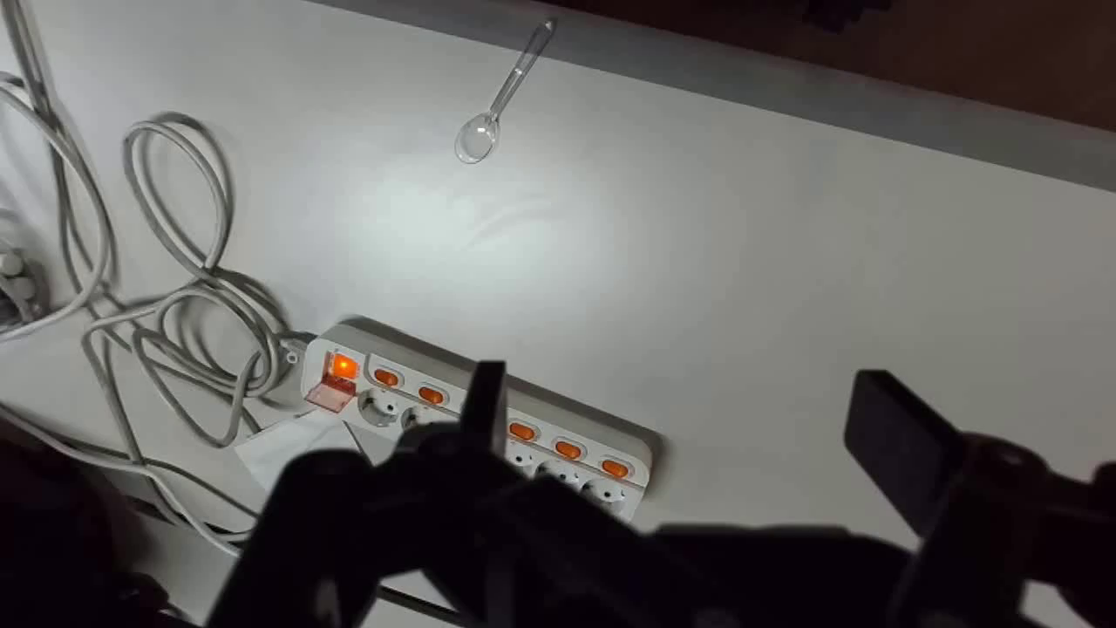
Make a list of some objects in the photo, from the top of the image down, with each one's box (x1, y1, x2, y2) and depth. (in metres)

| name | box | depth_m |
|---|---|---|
| gray power cable | [0, 0, 285, 551] | 0.611 |
| clear plastic spoon | [455, 20, 555, 164] | 0.491 |
| white power strip | [301, 321, 652, 521] | 0.555 |
| white paper | [234, 410, 359, 493] | 0.644 |

